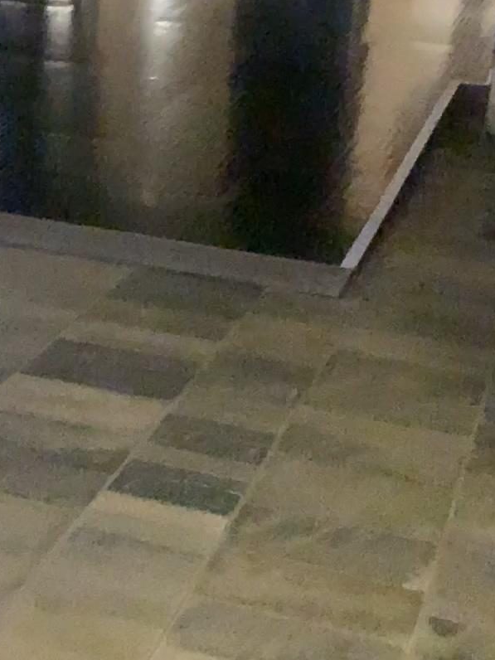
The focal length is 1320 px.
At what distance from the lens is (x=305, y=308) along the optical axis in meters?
4.17

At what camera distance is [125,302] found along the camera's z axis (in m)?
4.11

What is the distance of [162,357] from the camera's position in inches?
147

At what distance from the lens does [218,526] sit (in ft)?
9.46

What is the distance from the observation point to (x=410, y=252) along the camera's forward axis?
475 cm

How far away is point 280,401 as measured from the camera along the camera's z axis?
139 inches

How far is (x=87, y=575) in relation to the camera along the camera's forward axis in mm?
2654
